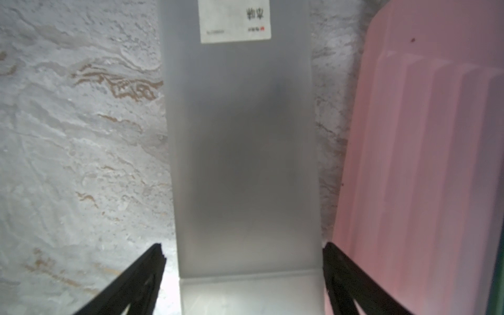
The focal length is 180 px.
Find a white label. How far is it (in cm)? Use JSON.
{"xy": [236, 20], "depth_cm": 8.7}
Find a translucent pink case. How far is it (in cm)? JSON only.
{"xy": [422, 164], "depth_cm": 9.5}
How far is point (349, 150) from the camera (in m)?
0.10
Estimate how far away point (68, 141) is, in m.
0.10
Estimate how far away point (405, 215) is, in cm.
9.8
